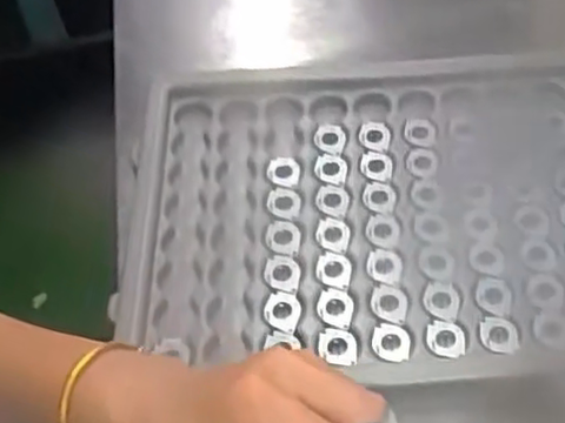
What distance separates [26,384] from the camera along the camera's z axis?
1.387 ft

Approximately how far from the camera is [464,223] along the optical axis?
55.8 cm

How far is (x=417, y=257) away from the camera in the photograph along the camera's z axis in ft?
1.793

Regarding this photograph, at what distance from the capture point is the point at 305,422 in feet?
0.961

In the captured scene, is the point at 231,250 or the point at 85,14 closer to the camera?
the point at 231,250

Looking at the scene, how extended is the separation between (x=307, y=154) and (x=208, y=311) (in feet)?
0.484

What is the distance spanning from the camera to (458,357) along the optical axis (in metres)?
0.490

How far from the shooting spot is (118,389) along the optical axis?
352 millimetres

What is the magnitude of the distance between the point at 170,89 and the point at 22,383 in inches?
11.82

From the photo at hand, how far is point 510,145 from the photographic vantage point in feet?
1.990

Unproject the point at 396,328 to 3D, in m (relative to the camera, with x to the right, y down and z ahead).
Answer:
(0.075, 0.078, 0.512)

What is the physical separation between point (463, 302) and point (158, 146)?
271mm

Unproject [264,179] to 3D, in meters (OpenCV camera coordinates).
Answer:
(-0.013, -0.024, 0.602)

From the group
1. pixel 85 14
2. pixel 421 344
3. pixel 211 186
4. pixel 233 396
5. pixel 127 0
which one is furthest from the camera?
pixel 85 14

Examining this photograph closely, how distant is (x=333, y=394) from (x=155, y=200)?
327 millimetres

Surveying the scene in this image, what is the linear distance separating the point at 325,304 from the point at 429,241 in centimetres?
9.0

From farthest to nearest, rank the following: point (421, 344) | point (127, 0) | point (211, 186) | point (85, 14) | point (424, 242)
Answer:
point (85, 14)
point (127, 0)
point (211, 186)
point (424, 242)
point (421, 344)

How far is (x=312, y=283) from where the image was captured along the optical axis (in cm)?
54.0

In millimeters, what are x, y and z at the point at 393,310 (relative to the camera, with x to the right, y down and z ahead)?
(75, 67, 521)

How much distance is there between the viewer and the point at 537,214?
0.553 m

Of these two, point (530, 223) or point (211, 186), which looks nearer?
point (530, 223)

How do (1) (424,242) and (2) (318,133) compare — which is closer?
(1) (424,242)

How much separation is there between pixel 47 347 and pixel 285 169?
0.241m
